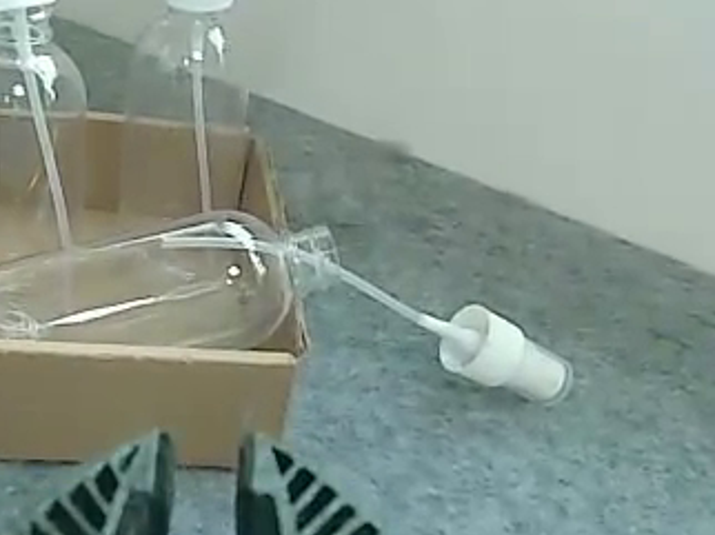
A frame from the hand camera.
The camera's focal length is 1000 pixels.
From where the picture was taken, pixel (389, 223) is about 433 mm away.
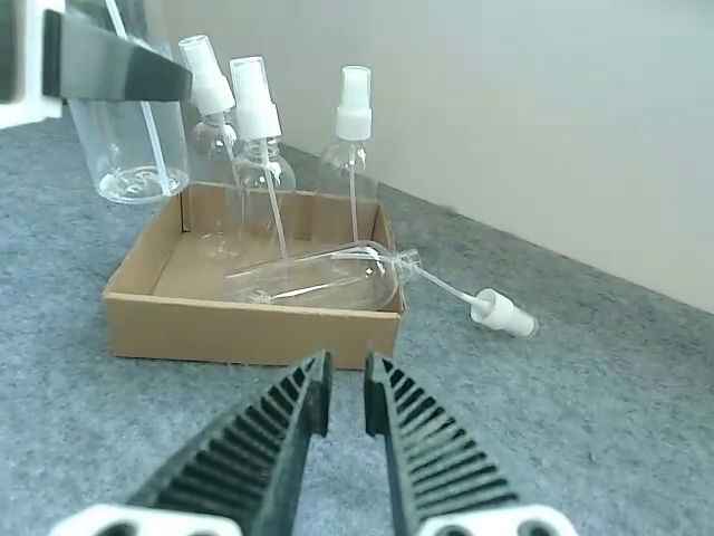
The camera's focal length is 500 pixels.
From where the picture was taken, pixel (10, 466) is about 211 mm away.
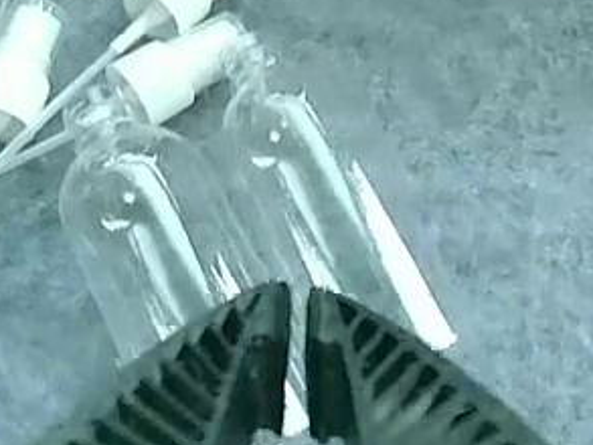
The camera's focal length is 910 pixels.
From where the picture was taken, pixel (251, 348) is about 116 mm away.
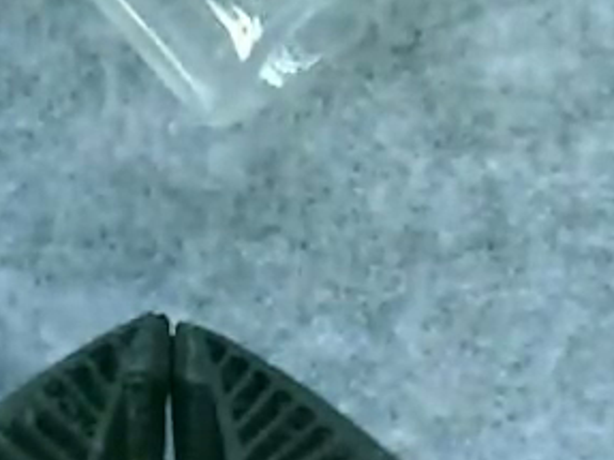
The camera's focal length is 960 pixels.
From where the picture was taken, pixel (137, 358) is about 115 mm away.
